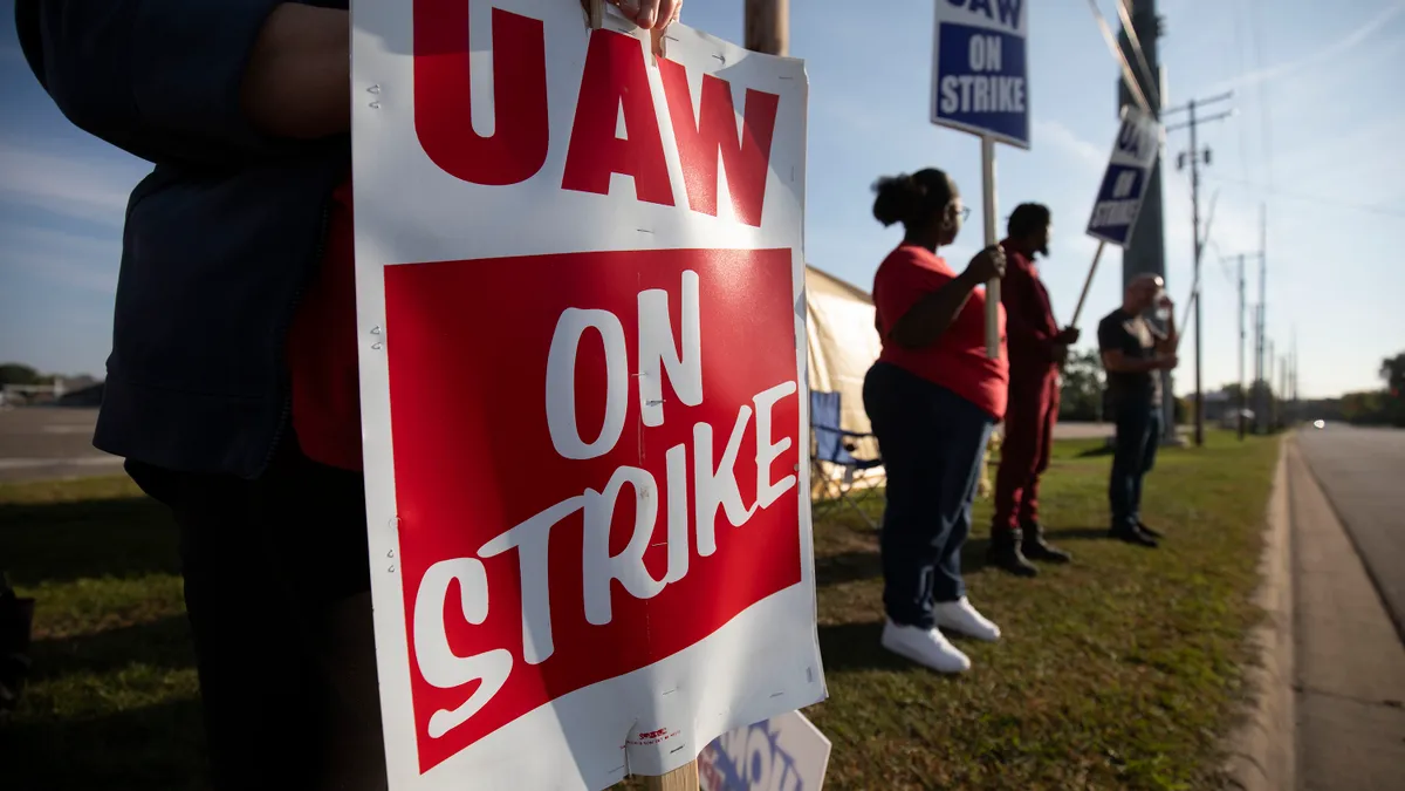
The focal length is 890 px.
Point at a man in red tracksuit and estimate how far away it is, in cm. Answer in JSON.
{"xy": [1027, 397], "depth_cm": 435.3}
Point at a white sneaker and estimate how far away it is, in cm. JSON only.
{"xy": [925, 648], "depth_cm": 318.0}
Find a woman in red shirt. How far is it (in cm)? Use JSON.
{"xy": [932, 414], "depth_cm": 308.8}
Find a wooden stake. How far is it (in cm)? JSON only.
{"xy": [989, 239], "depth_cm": 293.1}
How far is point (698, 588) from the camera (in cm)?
150.2
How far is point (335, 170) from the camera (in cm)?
127.0
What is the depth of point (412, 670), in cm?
123.6
